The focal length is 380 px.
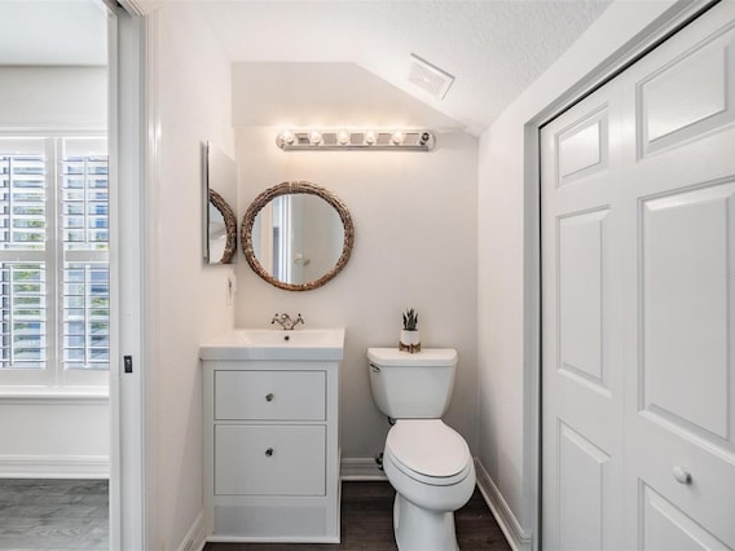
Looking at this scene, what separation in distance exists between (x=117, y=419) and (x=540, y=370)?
5.16ft

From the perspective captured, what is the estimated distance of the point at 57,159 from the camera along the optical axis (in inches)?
83.9

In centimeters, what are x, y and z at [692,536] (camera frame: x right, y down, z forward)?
(75, 61, 91)

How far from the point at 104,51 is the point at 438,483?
266 cm

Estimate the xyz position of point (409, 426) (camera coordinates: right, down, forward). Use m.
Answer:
(0.20, 0.72, 1.83)

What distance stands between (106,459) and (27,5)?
7.52 ft

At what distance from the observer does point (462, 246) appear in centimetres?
229

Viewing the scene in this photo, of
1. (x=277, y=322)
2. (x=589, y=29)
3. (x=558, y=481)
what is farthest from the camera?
(x=277, y=322)

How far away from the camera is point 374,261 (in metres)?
2.28

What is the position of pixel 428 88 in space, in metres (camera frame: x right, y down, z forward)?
(0.31, -0.96, 1.99)

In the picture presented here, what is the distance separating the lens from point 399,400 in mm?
2028

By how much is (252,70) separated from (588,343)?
2.14 metres

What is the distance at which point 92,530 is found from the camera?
1742 millimetres

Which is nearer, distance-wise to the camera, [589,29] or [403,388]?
[589,29]

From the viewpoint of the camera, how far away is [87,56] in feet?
6.65

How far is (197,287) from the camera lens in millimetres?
1654

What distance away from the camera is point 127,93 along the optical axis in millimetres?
1219

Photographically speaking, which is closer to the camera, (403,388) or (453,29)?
(453,29)

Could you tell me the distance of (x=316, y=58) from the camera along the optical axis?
83.8 inches

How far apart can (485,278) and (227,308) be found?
1.43 m

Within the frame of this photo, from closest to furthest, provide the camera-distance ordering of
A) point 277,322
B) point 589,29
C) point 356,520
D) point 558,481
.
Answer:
point 589,29
point 558,481
point 356,520
point 277,322

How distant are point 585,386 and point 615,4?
1.14 m
